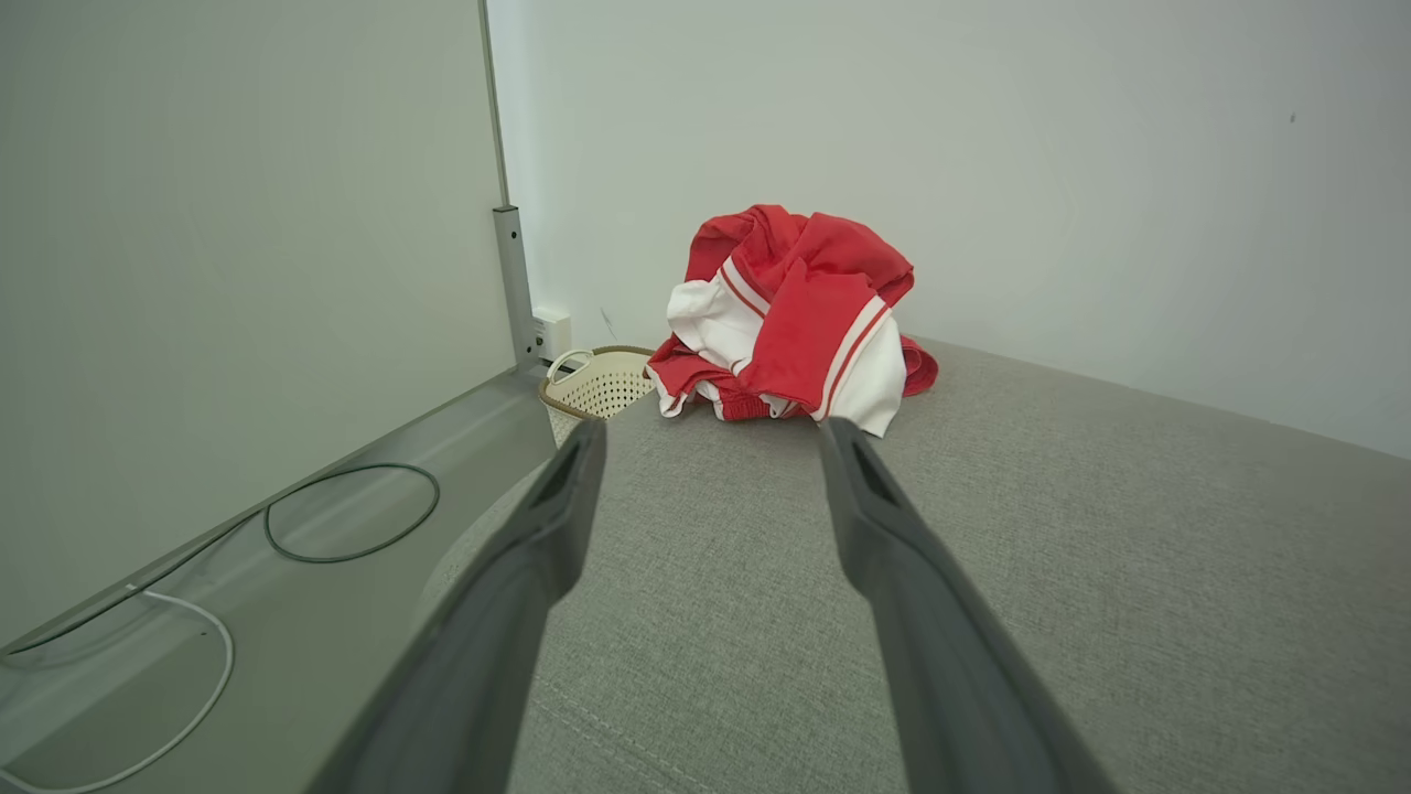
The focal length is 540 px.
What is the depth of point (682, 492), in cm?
31.8
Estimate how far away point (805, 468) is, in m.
0.327
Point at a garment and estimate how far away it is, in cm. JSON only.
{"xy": [788, 320], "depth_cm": 32.2}
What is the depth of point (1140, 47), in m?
0.484
